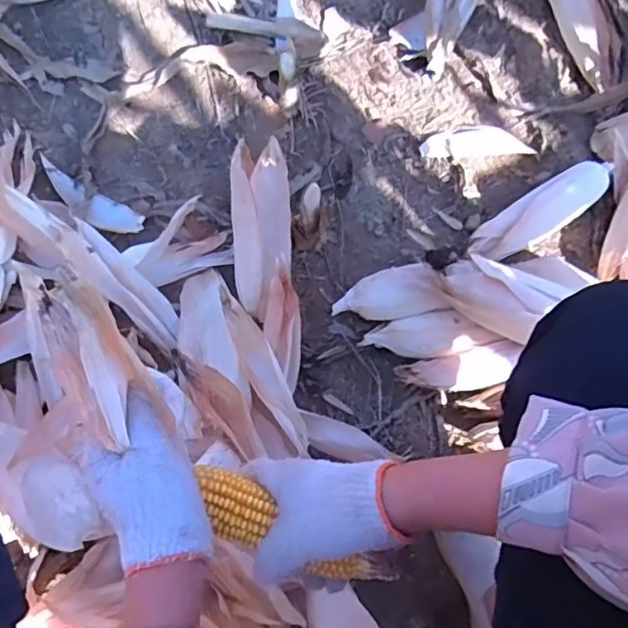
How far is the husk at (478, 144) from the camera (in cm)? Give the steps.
Edges: (420, 155), (531, 147)
Physical size ≈ 15.7 cm
Apparent size = √((531 - 420)² + (155 - 147)²) = 111 px
Focal length ≈ 560 px
Depth = focal length × physical size / apparent size = 560 × 15.7 / 111 = 79.2 cm
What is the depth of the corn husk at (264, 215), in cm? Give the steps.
Edges: (243, 140), (250, 313)
Physical size ≈ 21.9 cm
Apparent size = √((250 - 243)² + (313 - 140)²) = 173 px
Depth = focal length × physical size / apparent size = 560 × 21.9 / 173 = 70.9 cm
